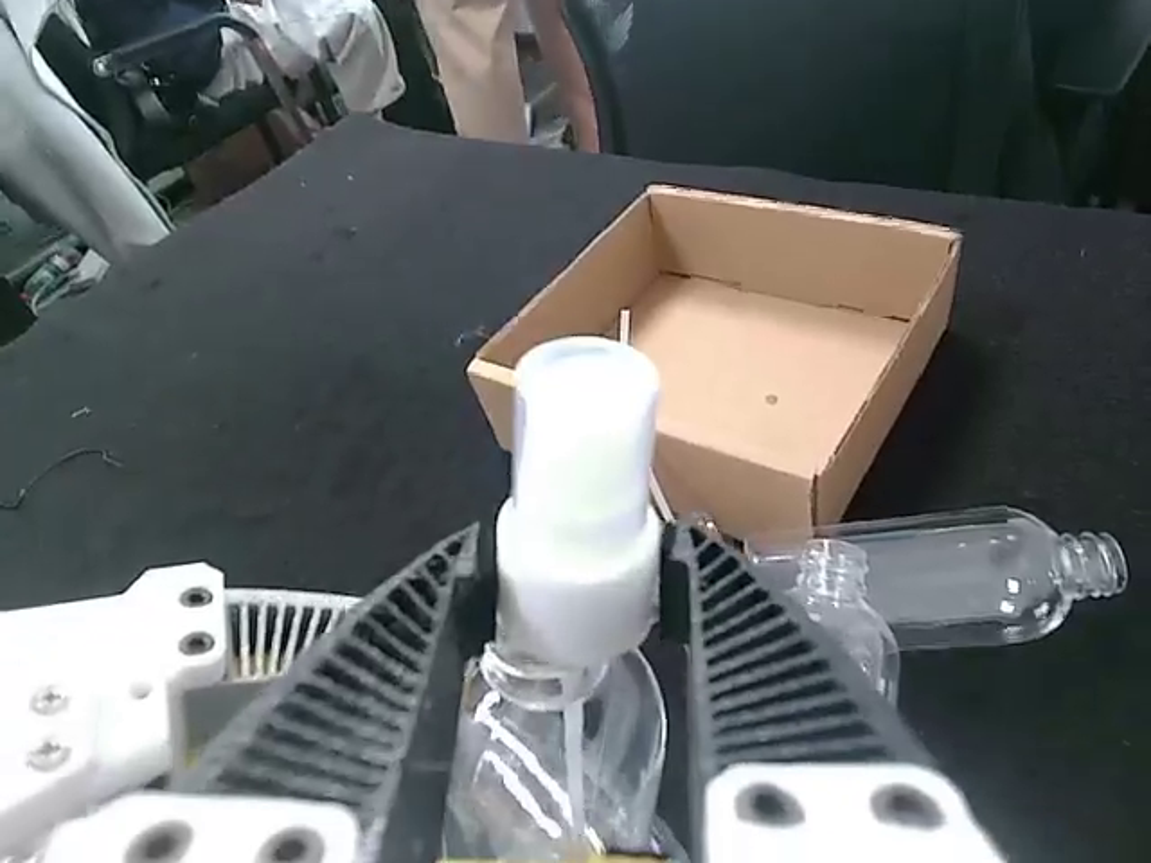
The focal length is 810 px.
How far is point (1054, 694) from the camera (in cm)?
24.7
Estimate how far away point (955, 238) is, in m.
0.321
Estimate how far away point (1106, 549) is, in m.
0.252
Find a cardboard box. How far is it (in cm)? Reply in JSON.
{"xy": [788, 322], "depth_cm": 37.7}
